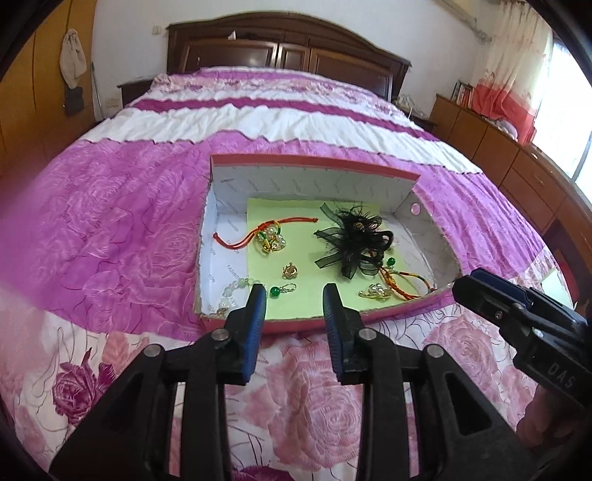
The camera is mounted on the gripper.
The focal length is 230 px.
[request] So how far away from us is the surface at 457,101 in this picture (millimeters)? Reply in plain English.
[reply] The surface at 457,101 has a depth from the camera of 1542mm.
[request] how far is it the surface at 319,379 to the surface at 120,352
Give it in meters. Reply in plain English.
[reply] In the real scene, the surface at 319,379 and the surface at 120,352 are separated by 0.172m, point to point.
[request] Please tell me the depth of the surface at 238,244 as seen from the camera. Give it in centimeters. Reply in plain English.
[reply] The camera is separated from the surface at 238,244 by 24.2cm.
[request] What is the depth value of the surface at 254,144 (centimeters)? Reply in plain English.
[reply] The range from the camera to the surface at 254,144 is 42.2cm.
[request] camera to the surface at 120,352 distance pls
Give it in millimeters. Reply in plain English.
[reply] The surface at 120,352 sits 133mm from the camera.
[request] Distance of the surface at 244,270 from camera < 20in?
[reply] yes
